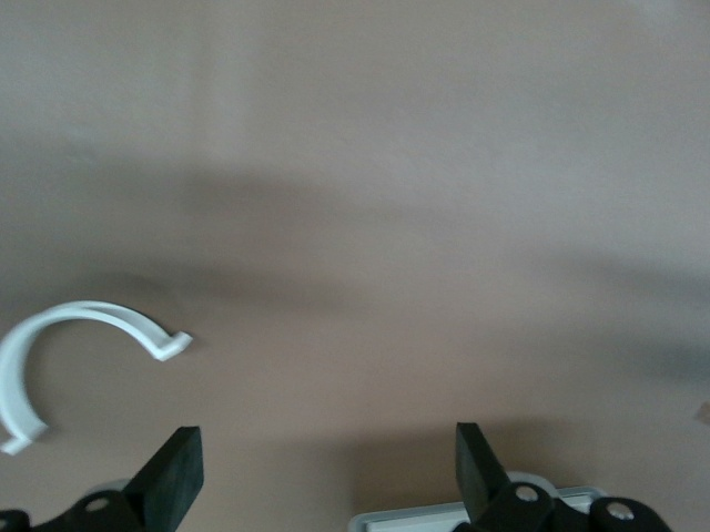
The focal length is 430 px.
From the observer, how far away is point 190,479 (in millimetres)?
140

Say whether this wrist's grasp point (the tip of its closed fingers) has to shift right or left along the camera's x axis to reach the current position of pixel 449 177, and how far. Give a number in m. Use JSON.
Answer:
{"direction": "right", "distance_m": 0.094}

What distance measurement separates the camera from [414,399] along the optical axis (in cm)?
44.6

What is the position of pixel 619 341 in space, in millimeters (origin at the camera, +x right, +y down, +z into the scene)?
(274, 75, 448)

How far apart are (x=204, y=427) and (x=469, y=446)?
37.6 centimetres

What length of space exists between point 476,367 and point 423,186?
0.194 meters

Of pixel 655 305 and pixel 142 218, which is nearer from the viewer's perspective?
pixel 142 218

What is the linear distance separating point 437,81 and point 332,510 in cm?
45.3

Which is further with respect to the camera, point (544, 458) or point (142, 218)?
point (544, 458)

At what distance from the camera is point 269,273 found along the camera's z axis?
15.84 inches

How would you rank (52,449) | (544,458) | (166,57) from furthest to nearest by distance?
(544,458) > (52,449) > (166,57)

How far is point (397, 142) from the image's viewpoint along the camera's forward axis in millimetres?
383

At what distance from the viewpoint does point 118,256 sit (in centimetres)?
38.8

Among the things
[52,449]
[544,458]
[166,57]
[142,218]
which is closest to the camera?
[166,57]

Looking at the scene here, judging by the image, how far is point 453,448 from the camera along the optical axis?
1.524 ft

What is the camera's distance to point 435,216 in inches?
15.82

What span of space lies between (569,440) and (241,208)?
1.400 ft

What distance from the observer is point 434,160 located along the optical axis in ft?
1.277

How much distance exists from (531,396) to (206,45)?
1.500ft

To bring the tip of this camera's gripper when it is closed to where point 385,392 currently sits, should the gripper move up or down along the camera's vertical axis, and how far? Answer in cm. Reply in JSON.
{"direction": "down", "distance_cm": 6.3}

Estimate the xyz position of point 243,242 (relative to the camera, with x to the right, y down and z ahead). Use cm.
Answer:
(-10.5, -2.6, 39.3)

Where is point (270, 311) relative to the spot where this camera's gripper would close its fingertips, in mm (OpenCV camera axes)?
(-74, -23, 247)

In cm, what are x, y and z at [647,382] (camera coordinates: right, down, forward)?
(31.3, 12.2, 46.2)

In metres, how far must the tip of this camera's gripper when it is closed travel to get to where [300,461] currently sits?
0.326

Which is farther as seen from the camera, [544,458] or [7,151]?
[544,458]

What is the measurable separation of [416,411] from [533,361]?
0.433 ft

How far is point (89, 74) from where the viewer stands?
0.351m
